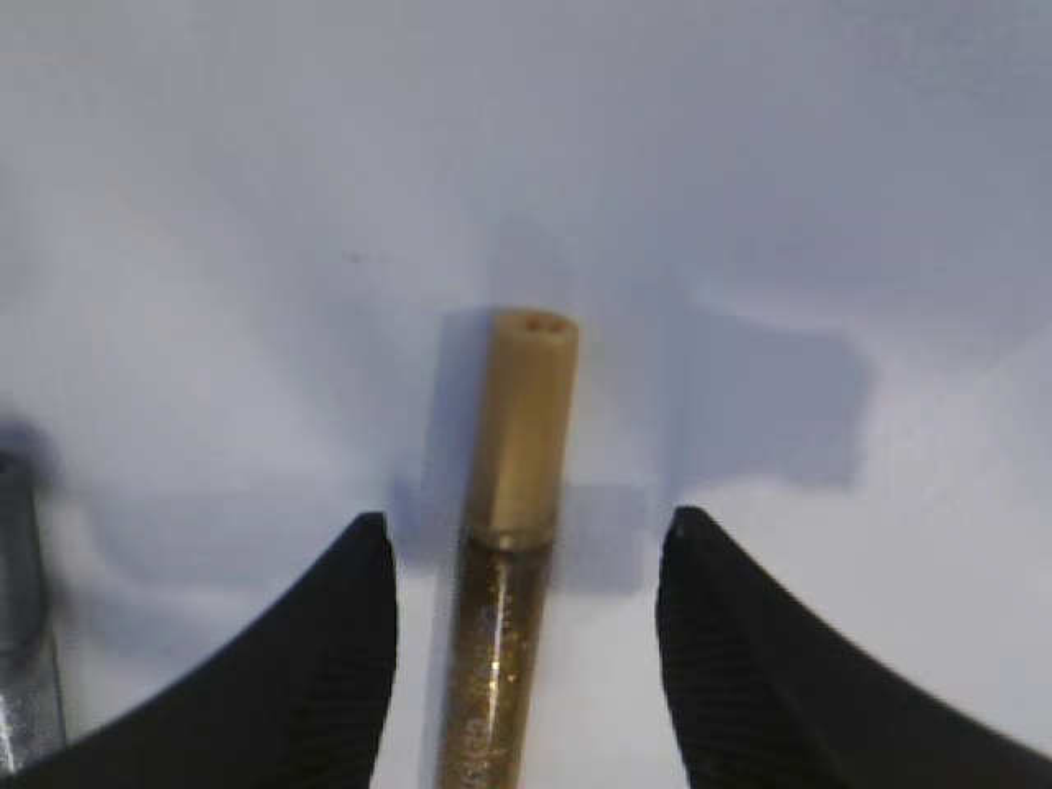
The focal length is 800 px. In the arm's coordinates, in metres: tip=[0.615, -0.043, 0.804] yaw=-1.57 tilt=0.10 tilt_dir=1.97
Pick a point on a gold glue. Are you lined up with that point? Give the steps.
Gold glue: pixel (513, 544)
Where the gripper would land: (522, 533)
Offset right in the picture ≈ -0.001 m
Offset up in the picture ≈ 0.002 m
Picture right, in the arm's axes = (cos(yaw), sin(yaw)) = (cos(-1.57), sin(-1.57)) = (0.001, -1.000)
Picture up, in the arm's axes = (-sin(yaw), cos(yaw)) = (1.000, 0.001)
Move = offset right · picture right + offset up · picture up = -0.001 · (0.001, -1.000) + 0.002 · (1.000, 0.001) = (0.002, 0.001) m
Target = tip + move = (0.615, -0.043) + (0.002, 0.001) = (0.617, -0.042) m
Length of the move = √(0.002² + 0.001²) = 0.002 m
Lined up (within 0.02 m)? 0.002 < 0.02, so yes
